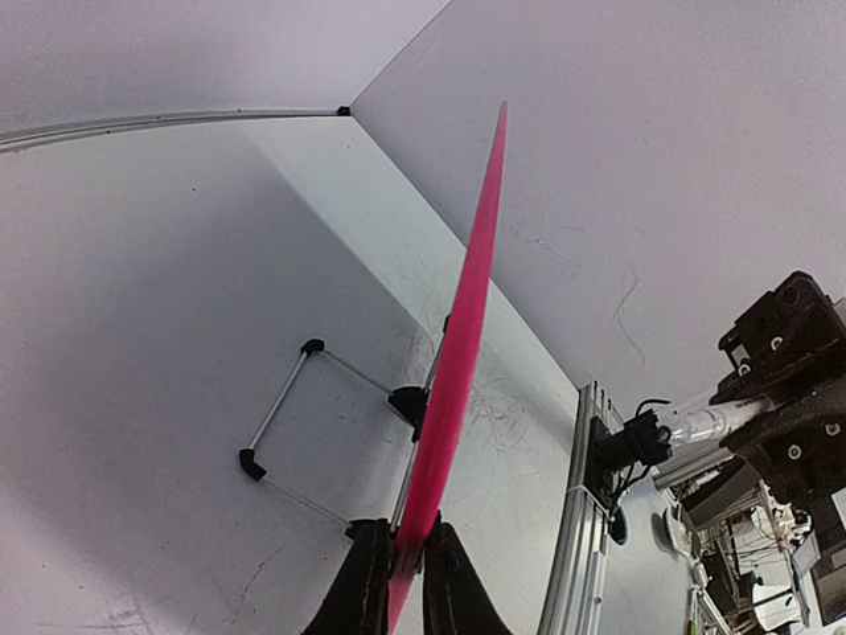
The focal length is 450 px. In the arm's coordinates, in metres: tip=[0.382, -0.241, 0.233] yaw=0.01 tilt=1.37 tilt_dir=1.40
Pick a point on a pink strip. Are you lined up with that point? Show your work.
Pink strip: at (454, 380)
Where the gripper would land, going straight down: (167, 607)
Error right in the picture: about -0.022 m (as if seen from straight overhead; perspective puts the point's pixel right of the landing spot)
Error up in the picture: about 0.013 m
Picture right, in the arm's axes = (cos(yaw), sin(yaw)) = (cos(0.01), sin(0.01)) = (1.000, 0.010)
Picture up, in the arm's axes = (-sin(yaw), cos(yaw)) = (-0.010, 1.000)
Move = error right * picture right + error up * picture up = -0.022 * (1.000, 0.010) + 0.013 * (-0.010, 1.000) = (-0.022, 0.013) m
Goal = tip + move = (0.382, -0.241) + (-0.022, 0.013) = (0.360, -0.228) m
Distance to move = sqrt((-0.022)^2 + 0.013^2) = 0.026 m
Lined up (within 0.02 m)? 0.026 >= 0.02, so no
